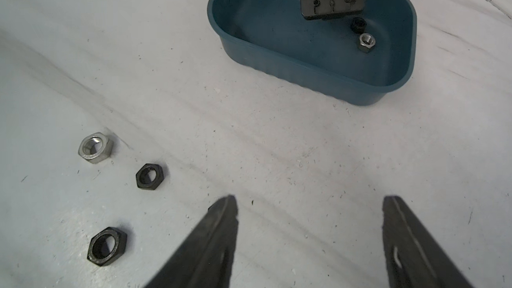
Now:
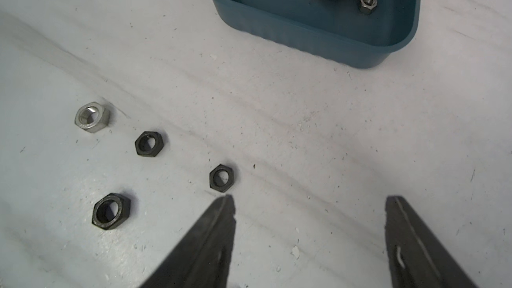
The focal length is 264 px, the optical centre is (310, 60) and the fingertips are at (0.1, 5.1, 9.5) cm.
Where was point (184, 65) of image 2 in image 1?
[188, 97]
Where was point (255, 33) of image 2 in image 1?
[258, 68]
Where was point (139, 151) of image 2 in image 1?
[139, 183]
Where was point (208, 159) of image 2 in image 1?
[207, 194]
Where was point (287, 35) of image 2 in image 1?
[288, 71]
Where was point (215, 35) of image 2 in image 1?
[219, 69]
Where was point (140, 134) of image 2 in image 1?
[142, 166]
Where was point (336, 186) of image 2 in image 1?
[334, 225]
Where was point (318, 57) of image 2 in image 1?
[318, 93]
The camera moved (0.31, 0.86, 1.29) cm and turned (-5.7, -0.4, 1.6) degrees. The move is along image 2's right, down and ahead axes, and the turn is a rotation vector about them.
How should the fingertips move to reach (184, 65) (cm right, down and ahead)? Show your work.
In image 1: (188, 97)
Lens distortion: small
Corrected for the turn = (188, 97) rotated by (5.7, 0.4, -1.6) degrees = (192, 74)
Disparity in y = 74 - 65 = 9 px, too small to triangulate
Depth by eye: about 29.5 cm
Right of the camera = (x - centre x) * depth / focal length = (184 - 310) * 29.5 / 264 = -14.1 cm
Down from the camera = (y - centre y) * depth / focal length = (65 - 60) * 29.5 / 264 = 0.6 cm
From the fingertips = (right, down, depth) - fingertips = (-14.1, 0.6, 29.5) - (0.1, 5.1, 9.5) = (-14.2, -4.5, 20.0) cm
Is that point where the fingertips would close? no
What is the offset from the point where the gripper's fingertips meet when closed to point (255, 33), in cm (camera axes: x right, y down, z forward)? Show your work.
In image 1: (258, 68)
Lens distortion: small, but non-square pixels can throw off triangulation
Depth by eye: about 31.6 cm
Right of the camera: about -6.6 cm
Down from the camera: about -3.0 cm
From the fingertips = (right, down, depth) - fingertips = (-6.6, -3.0, 31.6) - (0.1, 5.1, 9.5) = (-6.7, -8.1, 22.1) cm
Is that point where the fingertips would close? no
